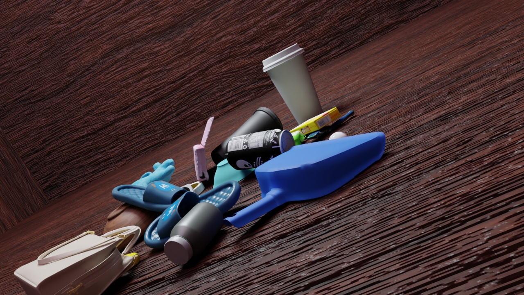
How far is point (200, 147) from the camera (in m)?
1.054
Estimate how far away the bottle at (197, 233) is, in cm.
60.2
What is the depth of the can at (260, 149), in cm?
85.0
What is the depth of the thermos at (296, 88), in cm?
110.6
